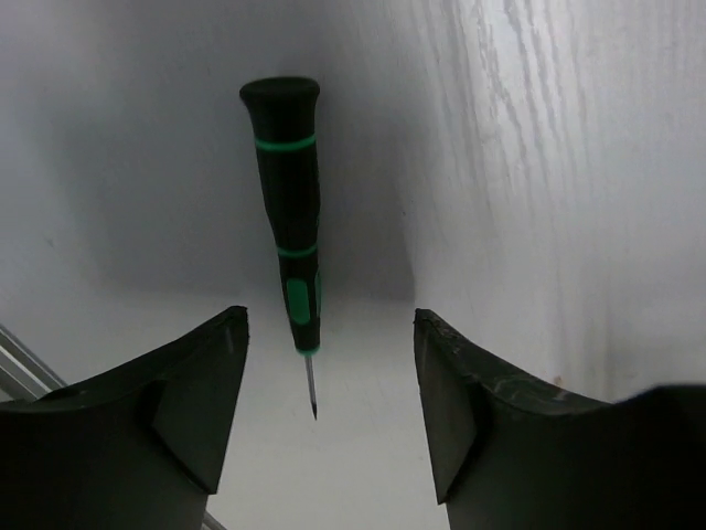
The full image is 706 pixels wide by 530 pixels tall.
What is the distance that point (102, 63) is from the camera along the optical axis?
115 millimetres

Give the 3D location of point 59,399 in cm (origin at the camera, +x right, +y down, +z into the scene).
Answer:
(-4.8, 2.2, 7.2)

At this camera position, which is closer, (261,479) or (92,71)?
(92,71)

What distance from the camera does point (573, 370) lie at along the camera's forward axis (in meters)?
0.178

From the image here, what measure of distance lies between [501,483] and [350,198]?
0.300ft

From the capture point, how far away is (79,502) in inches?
2.41

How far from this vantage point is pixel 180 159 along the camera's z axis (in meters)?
0.130

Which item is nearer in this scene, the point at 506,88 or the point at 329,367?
the point at 506,88

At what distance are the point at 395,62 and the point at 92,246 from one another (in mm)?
117

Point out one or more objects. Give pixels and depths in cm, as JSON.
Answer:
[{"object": "black-green screwdriver", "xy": [284, 188], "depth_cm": 11.9}]

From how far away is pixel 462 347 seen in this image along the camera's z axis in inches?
4.11

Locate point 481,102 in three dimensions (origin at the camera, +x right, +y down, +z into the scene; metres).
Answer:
(0.037, -0.046, 0.117)

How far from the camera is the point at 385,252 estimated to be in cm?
14.7

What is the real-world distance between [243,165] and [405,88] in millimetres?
52

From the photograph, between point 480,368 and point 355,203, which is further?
point 355,203

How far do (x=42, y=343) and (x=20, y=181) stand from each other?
0.249 feet

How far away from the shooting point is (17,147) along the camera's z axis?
129 millimetres

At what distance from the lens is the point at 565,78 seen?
0.371ft
